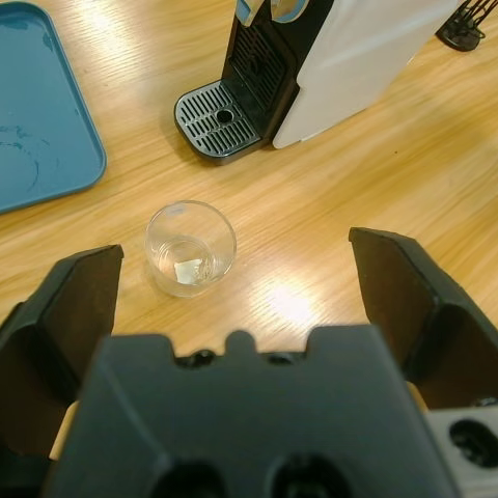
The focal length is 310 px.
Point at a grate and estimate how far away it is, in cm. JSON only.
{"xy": [211, 119], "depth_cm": 33.6}
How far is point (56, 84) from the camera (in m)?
0.328
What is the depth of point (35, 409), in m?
0.076
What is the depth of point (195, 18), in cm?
39.3
